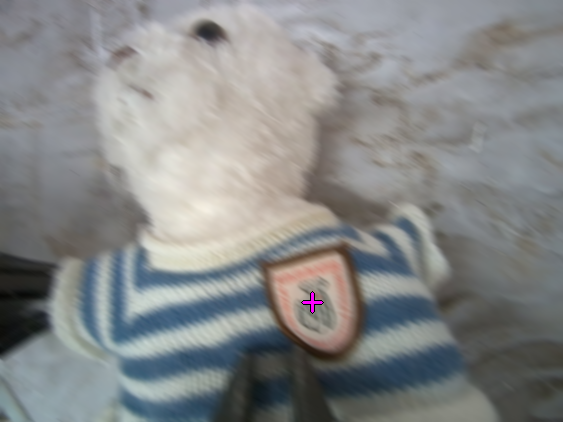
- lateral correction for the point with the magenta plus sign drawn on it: Right: 15 mm.
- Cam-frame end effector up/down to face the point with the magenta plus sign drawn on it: Up.
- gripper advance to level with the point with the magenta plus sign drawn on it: 7 mm.
